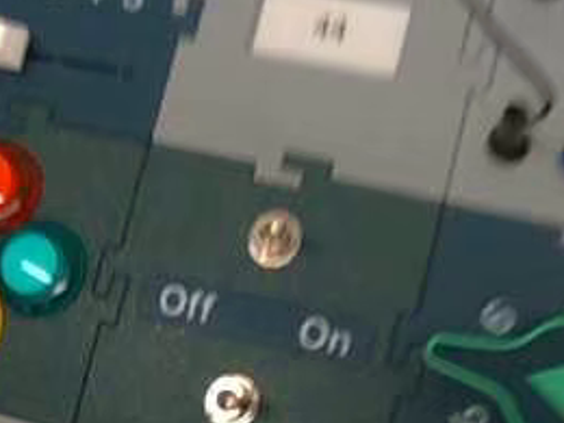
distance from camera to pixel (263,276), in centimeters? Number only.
29

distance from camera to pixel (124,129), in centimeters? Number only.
31

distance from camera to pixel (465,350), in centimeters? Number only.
26

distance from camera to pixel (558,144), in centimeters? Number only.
29

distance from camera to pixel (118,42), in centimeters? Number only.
32

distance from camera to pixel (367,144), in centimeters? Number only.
30

